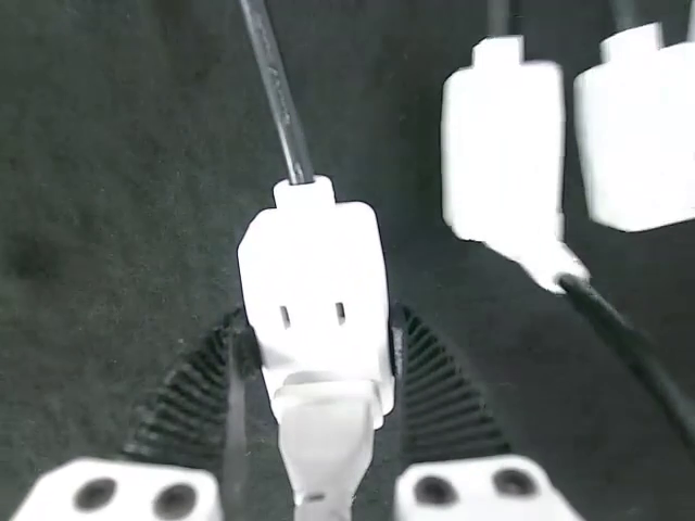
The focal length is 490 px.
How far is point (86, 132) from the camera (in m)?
0.156
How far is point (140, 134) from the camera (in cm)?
15.5
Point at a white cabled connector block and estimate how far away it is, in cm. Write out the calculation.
Position in the image: (635, 98)
Edge pixels: (634, 28), (634, 230)
Size in pixels = 230 − 28 = 202 px
Actual size ≈ 5.6 cm
Distance from the camera = focal length × actual size ÷ size in pixels = 490 × 5.6 ÷ 202 = 13.6 cm
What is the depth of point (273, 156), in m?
0.156
